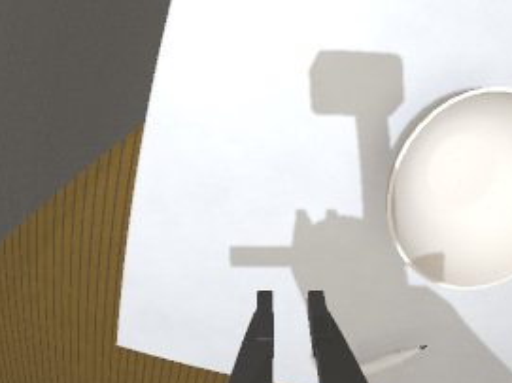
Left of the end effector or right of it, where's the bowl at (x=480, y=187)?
My answer: right.
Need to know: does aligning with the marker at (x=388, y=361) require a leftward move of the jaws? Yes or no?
no
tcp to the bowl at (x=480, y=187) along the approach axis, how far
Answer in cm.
Still 19.1 cm.
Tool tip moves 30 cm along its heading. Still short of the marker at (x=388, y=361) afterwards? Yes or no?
no
